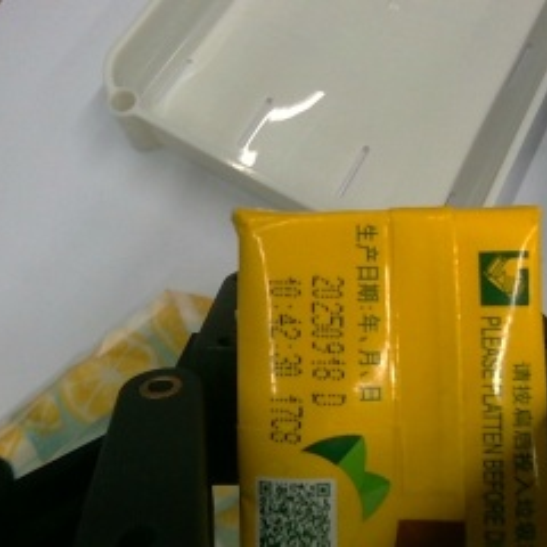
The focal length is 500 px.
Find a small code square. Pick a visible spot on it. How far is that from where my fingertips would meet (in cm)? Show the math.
Where the fingertips would meet: pixel (361, 306), depth ≈ 11.4 cm
Small code square: pixel (297, 502), depth ≈ 6.9 cm
Forward = object depth − fingertip depth = 6.9 − 11.4 = -4.5 cm
Right of the fingertips ≈ -1.3 cm
Down from the fingertips ≈ 2.4 cm
Straight-line distance = √(forward² + right² + down²) = √((-4.5)² + (-1.3)² + 2.4²) = 5.3 cm
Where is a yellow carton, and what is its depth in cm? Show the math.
Position in the image: (395, 374)
Opposite edges: (240, 380), (545, 376)
Span in pixels = √((545 − 240)² + (380 − 376)²) = 305 px
Physical span ≈ 4.3 cm
Distance = focal length × physical span ÷ span in pixels = 500 × 4.3 ÷ 305 = 7.0 cm
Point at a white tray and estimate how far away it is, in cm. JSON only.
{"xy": [354, 103], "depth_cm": 29.5}
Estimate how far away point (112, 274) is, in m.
0.259
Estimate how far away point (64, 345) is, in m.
0.248
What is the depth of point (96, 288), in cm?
25.6
